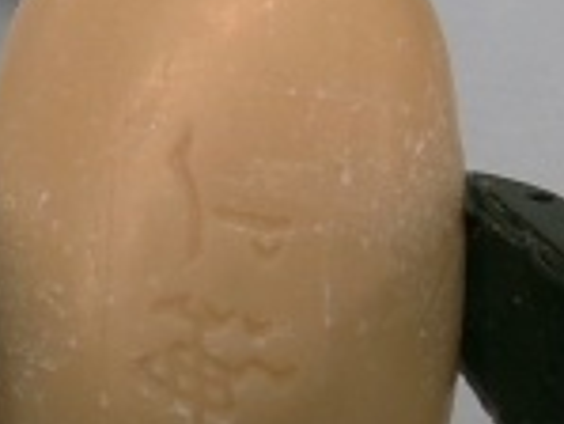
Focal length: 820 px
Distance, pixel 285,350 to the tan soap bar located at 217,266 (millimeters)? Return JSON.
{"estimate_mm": 11}
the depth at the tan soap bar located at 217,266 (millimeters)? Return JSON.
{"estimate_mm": 82}
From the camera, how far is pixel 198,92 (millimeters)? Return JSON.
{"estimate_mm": 84}
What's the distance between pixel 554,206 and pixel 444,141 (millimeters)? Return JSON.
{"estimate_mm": 15}
